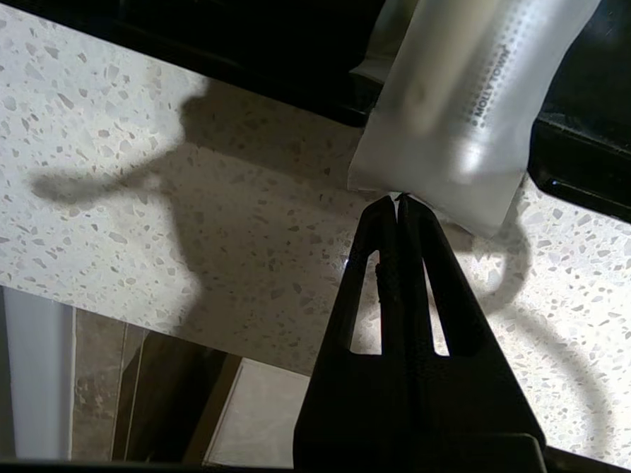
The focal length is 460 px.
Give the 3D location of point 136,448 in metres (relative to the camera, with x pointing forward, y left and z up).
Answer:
(0.898, 0.336, -0.402)

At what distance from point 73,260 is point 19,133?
55mm

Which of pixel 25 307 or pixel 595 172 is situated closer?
pixel 595 172

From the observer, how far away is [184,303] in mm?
203

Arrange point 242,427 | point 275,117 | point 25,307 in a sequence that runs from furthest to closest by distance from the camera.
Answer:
1. point 242,427
2. point 25,307
3. point 275,117

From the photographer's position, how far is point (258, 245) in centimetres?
18.2

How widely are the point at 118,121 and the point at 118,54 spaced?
23mm

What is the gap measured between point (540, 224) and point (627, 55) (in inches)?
2.42

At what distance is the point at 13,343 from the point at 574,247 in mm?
656

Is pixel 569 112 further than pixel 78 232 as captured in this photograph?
No

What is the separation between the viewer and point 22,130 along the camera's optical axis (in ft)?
0.56

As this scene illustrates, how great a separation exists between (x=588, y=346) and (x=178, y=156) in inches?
7.16

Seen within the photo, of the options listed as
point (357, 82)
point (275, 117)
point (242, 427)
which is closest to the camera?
point (357, 82)

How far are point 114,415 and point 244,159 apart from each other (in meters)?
0.65

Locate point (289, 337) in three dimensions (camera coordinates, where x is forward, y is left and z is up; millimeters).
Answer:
(204, 11, -44)

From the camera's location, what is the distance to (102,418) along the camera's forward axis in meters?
0.69

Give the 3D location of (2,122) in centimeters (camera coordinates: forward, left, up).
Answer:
(17.1, 10.9, 4.0)

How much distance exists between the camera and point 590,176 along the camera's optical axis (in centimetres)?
10.9

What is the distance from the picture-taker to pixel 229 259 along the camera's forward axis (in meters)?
0.19

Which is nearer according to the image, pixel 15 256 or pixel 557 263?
pixel 557 263

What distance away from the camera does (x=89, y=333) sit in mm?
601

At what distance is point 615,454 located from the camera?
8.48 inches

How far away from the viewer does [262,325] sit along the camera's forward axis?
0.20 metres
